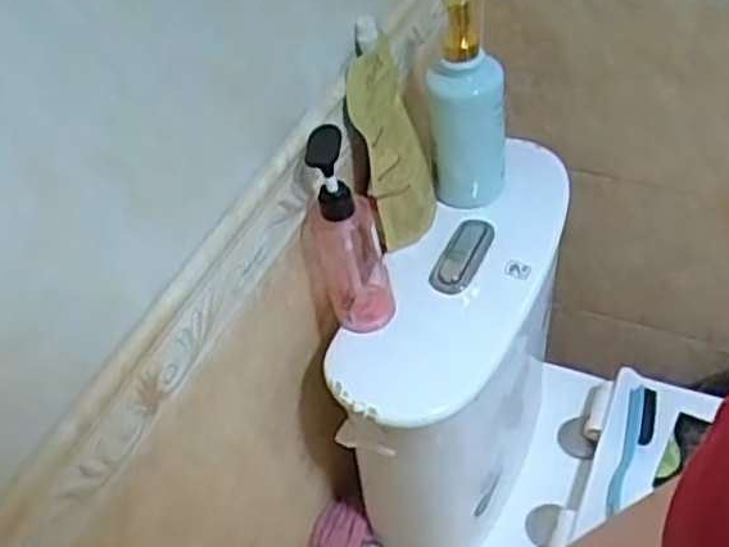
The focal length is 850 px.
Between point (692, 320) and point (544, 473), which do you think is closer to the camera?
point (544, 473)

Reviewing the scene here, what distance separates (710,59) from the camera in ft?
2.905

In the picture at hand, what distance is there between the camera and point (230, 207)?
64.0cm

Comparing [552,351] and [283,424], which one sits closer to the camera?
[283,424]

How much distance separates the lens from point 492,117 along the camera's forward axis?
31.79 inches

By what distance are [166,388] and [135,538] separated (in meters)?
0.123

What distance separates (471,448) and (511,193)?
0.334 meters

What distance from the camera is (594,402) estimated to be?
113.1 centimetres

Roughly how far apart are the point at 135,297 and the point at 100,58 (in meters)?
0.168

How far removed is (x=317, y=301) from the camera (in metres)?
0.812

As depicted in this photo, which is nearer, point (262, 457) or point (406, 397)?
point (262, 457)

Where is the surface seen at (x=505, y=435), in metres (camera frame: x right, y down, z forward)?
(0.179, 0.207, 1.080)

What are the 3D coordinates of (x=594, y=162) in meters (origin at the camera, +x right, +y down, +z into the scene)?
(0.319, -0.154, 1.169)

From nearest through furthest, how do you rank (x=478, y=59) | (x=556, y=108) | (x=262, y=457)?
(x=478, y=59) → (x=262, y=457) → (x=556, y=108)

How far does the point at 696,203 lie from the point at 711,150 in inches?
4.32

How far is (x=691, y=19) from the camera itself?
769 millimetres

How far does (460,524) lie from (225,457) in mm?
375

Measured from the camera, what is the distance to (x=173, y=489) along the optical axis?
26.42 inches

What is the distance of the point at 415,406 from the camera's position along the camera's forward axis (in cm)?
93.3

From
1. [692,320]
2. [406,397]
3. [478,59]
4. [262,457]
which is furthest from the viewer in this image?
[692,320]

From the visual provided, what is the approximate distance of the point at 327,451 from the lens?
946 mm

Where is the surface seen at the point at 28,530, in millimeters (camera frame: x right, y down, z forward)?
(-206, 158, 524)

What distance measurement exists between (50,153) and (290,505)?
1.858 feet
